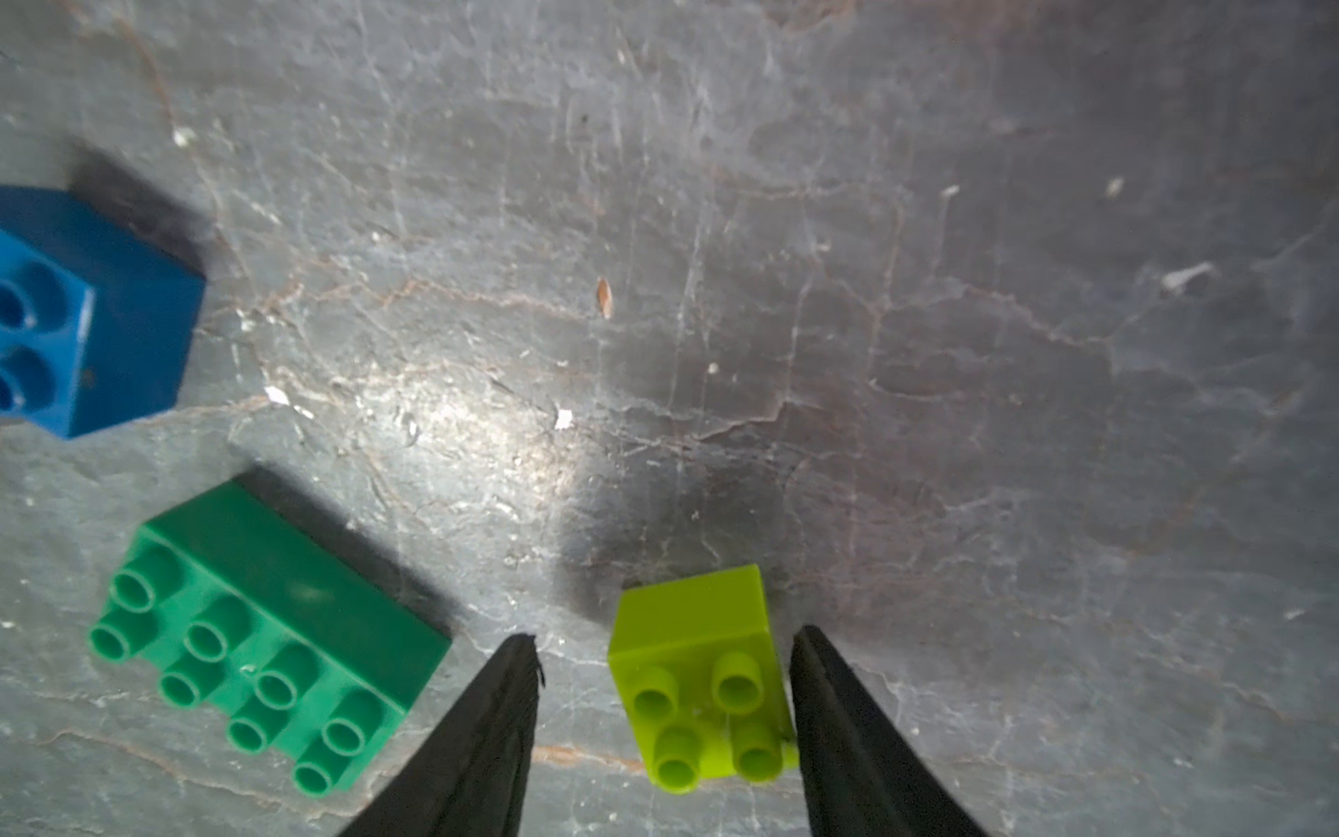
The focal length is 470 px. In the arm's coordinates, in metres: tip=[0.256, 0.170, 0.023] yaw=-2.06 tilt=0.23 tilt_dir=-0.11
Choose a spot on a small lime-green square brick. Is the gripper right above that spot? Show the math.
Small lime-green square brick: pixel (696, 653)
Going straight down, the gripper lands at: (662, 673)
Error right in the image ≈ 0.007 m
Error up in the image ≈ 0.012 m
Image right, in the arm's axes = (cos(yaw), sin(yaw)) = (cos(-2.06), sin(-2.06)) = (-0.470, -0.883)
Image up, in the arm's axes = (-sin(yaw), cos(yaw)) = (0.883, -0.470)
Move = error right × image right + error up × image up = 0.007 × (-0.470, -0.883) + 0.012 × (0.883, -0.470) = (0.007, -0.012) m
Goal = tip + move = (0.256, 0.170) + (0.007, -0.012) = (0.263, 0.158) m
Length of the move = √(0.007² + (-0.012)²) = 0.014 m
Lined up (within 0.02 m)? 0.014 < 0.02, so yes
